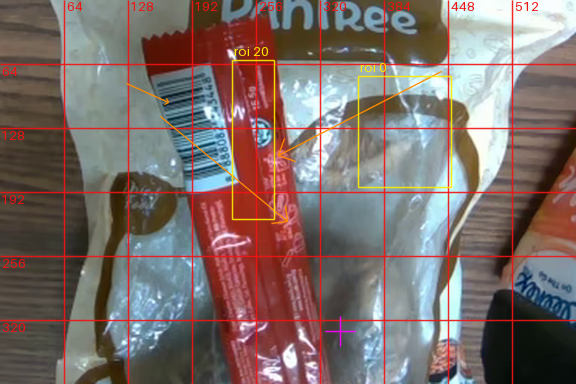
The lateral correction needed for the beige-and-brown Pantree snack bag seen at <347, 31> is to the right.
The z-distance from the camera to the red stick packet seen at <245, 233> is 13.7 centimeters.
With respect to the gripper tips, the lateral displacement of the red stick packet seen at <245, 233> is 0.7 centimeters right.
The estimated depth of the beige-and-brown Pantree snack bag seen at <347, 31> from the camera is 13.4 centimeters.
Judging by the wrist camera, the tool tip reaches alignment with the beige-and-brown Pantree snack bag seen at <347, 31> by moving up.
